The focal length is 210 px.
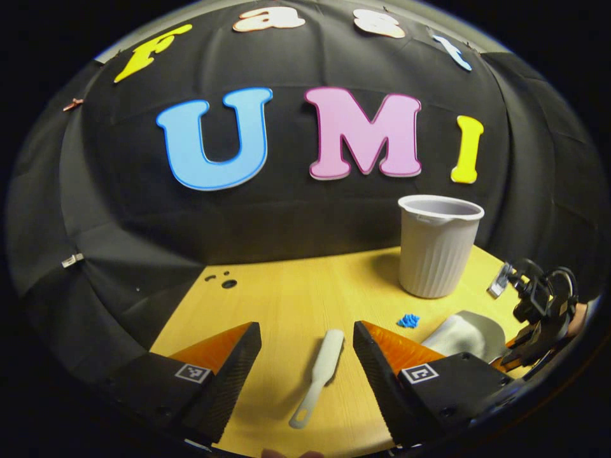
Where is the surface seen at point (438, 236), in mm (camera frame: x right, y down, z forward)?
(271, 17, 351)

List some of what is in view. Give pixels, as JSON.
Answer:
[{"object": "dustpan", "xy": [466, 337]}]

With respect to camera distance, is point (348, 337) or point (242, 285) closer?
point (348, 337)

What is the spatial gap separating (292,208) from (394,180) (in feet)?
0.97

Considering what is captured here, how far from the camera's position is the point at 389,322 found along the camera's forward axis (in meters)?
0.37

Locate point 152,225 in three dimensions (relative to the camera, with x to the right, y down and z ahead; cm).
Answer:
(-45.6, -1.4, 48.3)

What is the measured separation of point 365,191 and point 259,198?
0.912ft

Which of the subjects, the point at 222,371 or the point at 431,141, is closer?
the point at 222,371

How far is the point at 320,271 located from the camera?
0.59m

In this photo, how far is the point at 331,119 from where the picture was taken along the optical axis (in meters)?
0.42

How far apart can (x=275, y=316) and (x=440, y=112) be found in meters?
0.79

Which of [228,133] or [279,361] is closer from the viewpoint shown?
[279,361]

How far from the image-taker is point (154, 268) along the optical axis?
0.52 metres

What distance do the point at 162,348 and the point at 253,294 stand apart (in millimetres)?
294

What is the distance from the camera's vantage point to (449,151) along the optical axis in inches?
18.75

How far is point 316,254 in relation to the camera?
62.2 cm

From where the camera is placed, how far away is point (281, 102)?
15.55 inches

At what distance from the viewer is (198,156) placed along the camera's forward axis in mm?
421
